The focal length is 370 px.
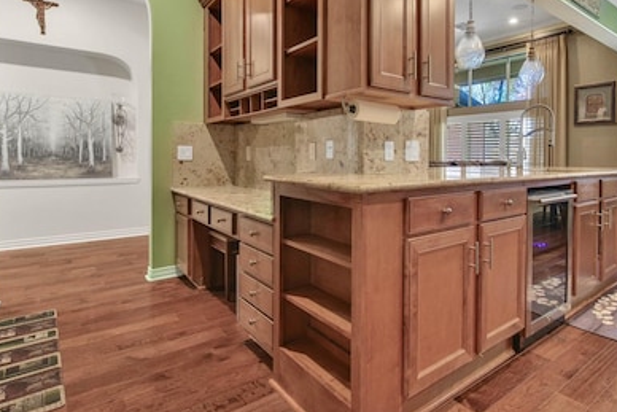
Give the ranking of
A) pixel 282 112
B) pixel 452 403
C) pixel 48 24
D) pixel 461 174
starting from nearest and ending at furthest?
1. pixel 452 403
2. pixel 461 174
3. pixel 282 112
4. pixel 48 24

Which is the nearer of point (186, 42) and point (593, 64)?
point (186, 42)

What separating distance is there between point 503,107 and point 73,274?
6.27 metres

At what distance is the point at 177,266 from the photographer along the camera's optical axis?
3.58 meters

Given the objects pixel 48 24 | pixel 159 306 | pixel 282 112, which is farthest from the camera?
pixel 48 24

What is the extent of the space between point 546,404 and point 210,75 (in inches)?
133

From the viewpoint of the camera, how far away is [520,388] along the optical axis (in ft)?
6.00

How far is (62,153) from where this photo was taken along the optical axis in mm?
4957

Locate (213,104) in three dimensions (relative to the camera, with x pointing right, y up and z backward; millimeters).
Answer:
(-857, 972, -3493)

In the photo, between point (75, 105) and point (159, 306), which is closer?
point (159, 306)

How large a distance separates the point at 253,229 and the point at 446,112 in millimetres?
5189

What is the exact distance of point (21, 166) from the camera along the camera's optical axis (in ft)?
15.7

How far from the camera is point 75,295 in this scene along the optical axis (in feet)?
10.6

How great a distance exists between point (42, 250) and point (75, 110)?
1.73 metres

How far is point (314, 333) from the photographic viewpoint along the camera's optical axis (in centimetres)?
193

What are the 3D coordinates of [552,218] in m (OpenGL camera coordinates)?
(1.51, -0.07, -2.19)

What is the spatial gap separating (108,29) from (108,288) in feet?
11.1

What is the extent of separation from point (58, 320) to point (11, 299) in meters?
0.69

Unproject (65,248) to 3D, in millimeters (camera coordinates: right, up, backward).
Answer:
(-2762, -438, -4765)

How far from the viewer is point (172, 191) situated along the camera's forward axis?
11.3 feet

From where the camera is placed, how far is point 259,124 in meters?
3.34

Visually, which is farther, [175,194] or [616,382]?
[175,194]

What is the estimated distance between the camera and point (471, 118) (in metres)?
6.41
